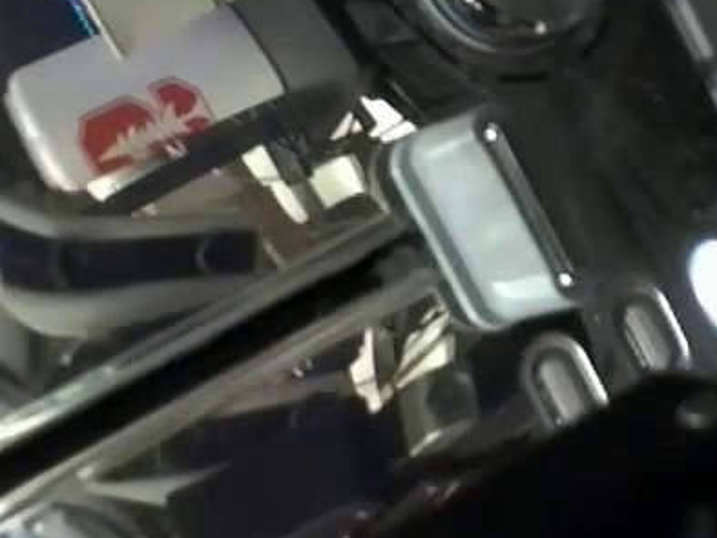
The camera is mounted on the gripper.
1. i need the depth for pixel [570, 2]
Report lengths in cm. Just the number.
20.6
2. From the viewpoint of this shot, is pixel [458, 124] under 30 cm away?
Yep.
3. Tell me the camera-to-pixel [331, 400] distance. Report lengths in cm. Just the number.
20.2
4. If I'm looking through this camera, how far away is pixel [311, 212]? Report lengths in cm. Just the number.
20.4
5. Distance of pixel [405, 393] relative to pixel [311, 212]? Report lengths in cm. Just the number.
3.0
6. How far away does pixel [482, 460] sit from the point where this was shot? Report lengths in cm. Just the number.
20.7
